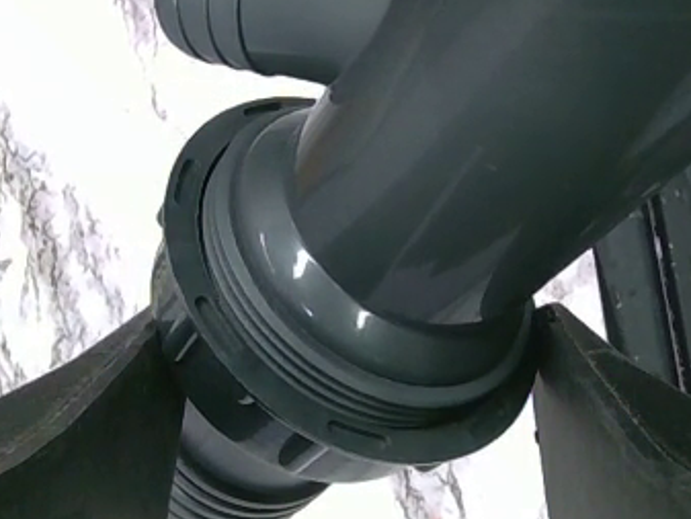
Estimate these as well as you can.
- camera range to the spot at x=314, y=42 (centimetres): 11
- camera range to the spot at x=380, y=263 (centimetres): 11
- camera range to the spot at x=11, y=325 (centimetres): 38
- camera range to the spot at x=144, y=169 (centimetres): 39
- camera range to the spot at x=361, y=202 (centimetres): 10
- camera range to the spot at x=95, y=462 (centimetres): 10
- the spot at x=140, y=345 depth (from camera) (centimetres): 12
